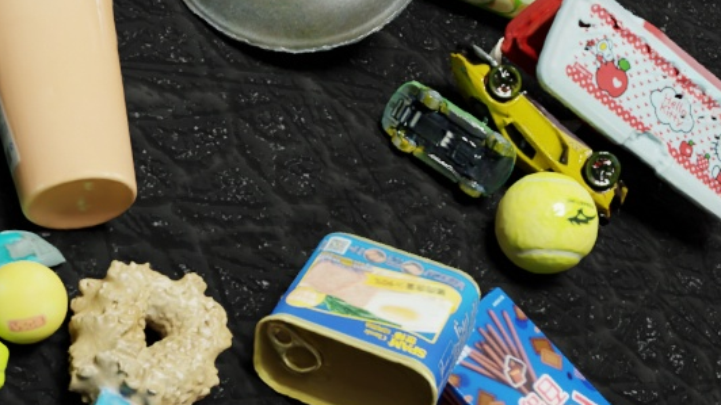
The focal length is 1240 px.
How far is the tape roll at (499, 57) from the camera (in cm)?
90.6
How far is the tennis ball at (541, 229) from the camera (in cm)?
79.1
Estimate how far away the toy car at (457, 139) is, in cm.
80.5
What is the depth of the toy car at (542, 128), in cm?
83.1
